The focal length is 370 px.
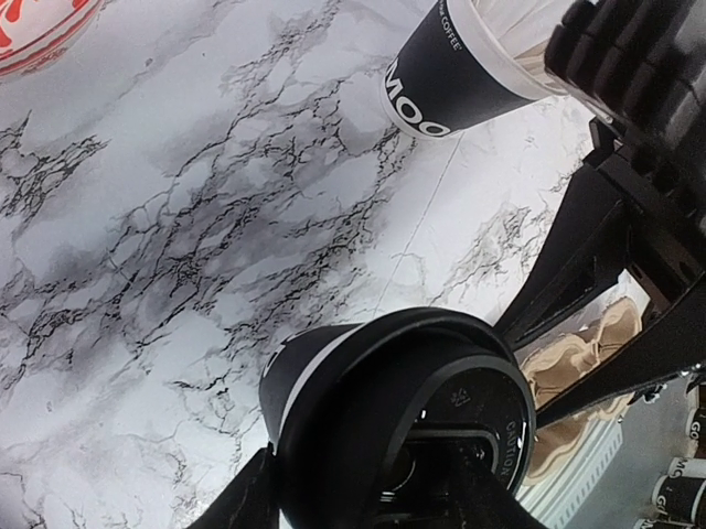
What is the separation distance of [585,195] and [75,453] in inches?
10.21

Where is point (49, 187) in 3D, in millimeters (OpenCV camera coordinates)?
(-165, -45, 146)

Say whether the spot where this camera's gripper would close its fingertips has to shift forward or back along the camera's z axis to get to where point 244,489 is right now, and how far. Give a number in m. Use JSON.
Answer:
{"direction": "back", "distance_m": 0.023}

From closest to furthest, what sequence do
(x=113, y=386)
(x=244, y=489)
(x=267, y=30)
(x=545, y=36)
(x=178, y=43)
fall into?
(x=244, y=489), (x=545, y=36), (x=113, y=386), (x=178, y=43), (x=267, y=30)

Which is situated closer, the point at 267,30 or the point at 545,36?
the point at 545,36

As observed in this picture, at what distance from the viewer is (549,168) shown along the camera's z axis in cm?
30.8

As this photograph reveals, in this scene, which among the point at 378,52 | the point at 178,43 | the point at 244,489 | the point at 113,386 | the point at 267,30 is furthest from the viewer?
the point at 378,52

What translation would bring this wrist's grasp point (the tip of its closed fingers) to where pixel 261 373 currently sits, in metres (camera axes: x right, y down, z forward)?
(-0.054, 0.001, 0.098)

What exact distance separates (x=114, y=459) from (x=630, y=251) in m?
0.27

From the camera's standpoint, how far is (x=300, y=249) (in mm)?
205

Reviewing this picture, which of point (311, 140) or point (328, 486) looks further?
point (311, 140)

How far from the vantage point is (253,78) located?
0.20 meters

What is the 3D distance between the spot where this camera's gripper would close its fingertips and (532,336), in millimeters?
85

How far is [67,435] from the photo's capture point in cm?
14.2

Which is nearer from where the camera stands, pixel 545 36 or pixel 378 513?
pixel 378 513

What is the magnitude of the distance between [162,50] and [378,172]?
0.16 m

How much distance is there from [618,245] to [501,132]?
7.82 inches

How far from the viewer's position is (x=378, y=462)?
0.238 ft

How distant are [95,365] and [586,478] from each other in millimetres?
466

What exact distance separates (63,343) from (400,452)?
0.569 feet

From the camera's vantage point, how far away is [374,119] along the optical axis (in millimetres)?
230

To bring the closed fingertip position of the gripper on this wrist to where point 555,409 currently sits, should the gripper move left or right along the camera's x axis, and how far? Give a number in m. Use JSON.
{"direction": "right", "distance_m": 0.063}

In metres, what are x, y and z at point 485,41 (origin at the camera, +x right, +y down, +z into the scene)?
(0.056, -0.102, 0.137)

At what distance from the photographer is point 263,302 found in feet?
0.64

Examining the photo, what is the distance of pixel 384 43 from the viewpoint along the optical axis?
0.24m

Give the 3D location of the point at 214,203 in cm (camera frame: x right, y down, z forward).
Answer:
(-7.7, -3.7, 18.6)

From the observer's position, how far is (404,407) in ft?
0.25
